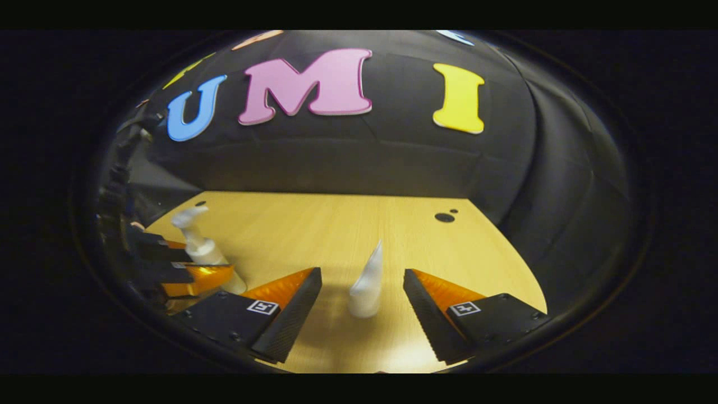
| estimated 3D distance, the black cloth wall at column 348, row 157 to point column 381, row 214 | 21 centimetres |
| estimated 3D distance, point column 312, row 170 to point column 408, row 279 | 47 centimetres |
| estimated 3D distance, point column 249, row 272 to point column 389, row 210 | 38 centimetres |
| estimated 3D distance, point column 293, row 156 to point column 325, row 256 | 36 centimetres |
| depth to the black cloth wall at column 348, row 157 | 47 centimetres |
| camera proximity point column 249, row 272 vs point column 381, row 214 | Point column 249, row 272 |
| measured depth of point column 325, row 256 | 30 centimetres |
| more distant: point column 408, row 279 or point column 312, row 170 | Point column 312, row 170 |
